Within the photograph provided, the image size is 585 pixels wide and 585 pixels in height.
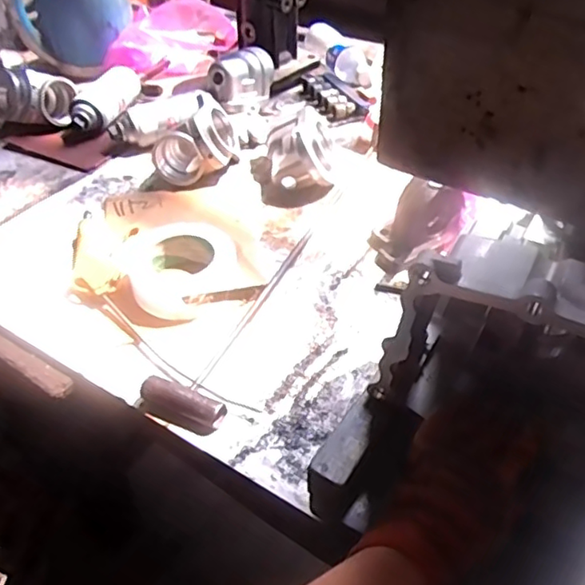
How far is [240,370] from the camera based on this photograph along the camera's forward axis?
2.064ft

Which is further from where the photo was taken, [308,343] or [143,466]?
[143,466]

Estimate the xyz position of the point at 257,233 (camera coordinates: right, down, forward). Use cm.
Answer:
(-4.4, -7.7, 80.2)

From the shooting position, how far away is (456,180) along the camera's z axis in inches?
11.37

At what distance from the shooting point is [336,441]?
490 millimetres

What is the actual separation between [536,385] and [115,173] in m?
0.67

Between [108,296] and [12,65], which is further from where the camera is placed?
[12,65]

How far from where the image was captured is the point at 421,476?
45.7cm

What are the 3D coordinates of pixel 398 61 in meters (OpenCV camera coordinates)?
(0.047, -0.101, 0.264)

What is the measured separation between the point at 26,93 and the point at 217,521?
0.76 metres

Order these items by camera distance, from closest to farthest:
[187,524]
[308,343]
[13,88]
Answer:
[308,343] < [13,88] < [187,524]

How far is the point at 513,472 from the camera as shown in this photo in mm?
438

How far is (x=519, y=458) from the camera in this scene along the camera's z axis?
439 millimetres

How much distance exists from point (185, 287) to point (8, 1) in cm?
70.7

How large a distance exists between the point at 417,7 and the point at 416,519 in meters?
0.34

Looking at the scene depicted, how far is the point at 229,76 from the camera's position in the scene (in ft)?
3.19

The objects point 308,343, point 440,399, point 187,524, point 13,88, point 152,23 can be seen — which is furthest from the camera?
point 152,23

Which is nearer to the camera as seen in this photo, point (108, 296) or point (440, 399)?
point (440, 399)

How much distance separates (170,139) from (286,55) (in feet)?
1.13

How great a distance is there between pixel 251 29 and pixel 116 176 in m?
0.39

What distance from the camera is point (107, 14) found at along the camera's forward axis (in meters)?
1.10

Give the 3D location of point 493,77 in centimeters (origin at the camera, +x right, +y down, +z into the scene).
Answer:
(8.3, -8.9, 24.8)

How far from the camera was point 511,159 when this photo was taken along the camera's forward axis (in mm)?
270
